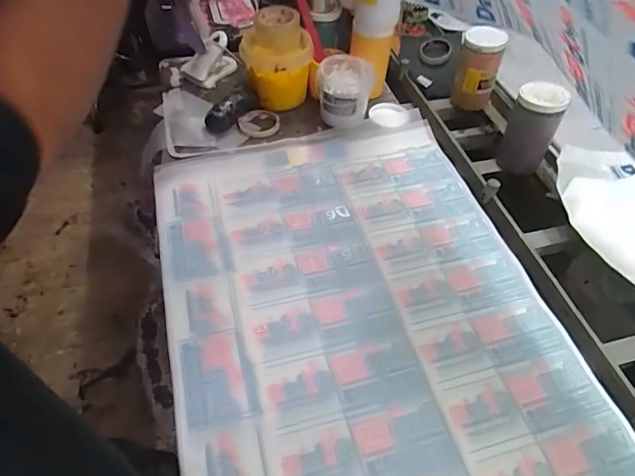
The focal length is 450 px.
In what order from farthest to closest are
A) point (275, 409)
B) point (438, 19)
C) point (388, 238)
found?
point (438, 19) > point (388, 238) > point (275, 409)

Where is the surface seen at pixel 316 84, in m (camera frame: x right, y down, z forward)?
(-0.003, -0.368, 1.076)

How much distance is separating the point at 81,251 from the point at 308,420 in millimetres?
1551

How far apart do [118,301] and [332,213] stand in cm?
118.2

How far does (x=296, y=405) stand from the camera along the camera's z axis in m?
0.631

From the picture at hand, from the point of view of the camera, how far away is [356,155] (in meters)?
0.983

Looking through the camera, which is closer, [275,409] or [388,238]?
[275,409]

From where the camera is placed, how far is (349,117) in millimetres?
1026

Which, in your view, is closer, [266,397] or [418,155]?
[266,397]

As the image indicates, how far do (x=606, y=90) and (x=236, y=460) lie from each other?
1.994ft

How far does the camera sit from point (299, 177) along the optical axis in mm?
921

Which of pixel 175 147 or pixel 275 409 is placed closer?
pixel 275 409

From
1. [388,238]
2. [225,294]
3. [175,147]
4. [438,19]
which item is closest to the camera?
[225,294]

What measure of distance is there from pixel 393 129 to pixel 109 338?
1224 mm

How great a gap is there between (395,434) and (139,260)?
57.11 inches

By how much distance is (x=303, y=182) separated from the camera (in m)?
0.911

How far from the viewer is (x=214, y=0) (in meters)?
1.352

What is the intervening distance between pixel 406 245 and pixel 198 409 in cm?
44.9

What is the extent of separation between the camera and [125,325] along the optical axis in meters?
1.607

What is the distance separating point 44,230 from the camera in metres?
1.867

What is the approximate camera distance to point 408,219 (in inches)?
34.11

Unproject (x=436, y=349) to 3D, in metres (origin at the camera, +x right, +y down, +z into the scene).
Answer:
(0.186, 0.173, 0.698)

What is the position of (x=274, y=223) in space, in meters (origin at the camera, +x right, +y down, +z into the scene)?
(-0.080, -0.027, 0.834)
